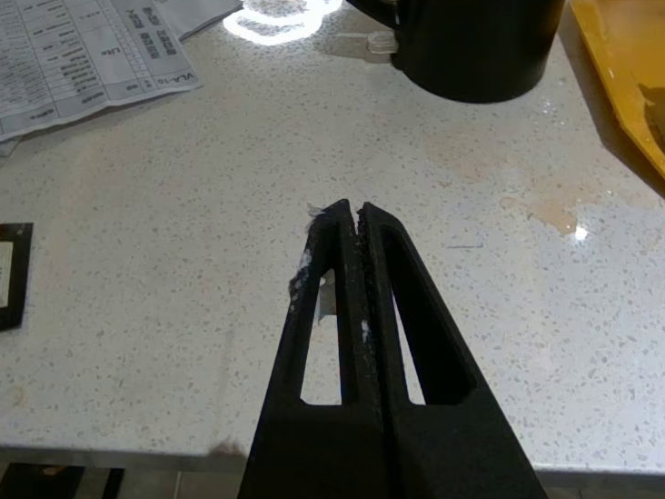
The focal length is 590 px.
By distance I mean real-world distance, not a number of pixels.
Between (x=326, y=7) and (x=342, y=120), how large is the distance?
0.538 feet

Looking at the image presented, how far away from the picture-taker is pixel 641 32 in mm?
573

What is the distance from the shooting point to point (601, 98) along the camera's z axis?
0.517 m

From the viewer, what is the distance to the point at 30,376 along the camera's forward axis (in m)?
0.352

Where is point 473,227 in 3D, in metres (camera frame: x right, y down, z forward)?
(0.102, -0.016, 0.433)

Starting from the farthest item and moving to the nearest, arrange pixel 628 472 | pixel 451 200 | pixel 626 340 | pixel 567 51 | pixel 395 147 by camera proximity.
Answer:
pixel 567 51
pixel 395 147
pixel 451 200
pixel 626 340
pixel 628 472

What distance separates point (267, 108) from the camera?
0.500 m

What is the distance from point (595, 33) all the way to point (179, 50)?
0.371 metres

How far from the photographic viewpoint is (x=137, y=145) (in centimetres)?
46.9

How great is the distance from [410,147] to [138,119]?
0.739 ft

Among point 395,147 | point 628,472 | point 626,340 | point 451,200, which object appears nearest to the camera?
point 628,472

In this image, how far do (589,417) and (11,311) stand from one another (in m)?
0.364

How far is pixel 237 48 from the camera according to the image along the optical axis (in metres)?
0.548

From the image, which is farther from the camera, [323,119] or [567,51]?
[567,51]

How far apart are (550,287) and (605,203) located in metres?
0.095

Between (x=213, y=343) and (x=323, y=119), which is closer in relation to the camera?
(x=213, y=343)

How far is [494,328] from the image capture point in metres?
0.384

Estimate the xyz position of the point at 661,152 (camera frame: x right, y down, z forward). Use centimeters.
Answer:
(24.5, -7.2, 45.1)

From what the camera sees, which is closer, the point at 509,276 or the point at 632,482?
the point at 632,482

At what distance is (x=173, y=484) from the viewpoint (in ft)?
3.664

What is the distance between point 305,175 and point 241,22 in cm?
21.4

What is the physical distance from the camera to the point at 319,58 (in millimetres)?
543

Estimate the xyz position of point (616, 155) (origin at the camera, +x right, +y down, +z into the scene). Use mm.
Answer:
(225, -74, 479)
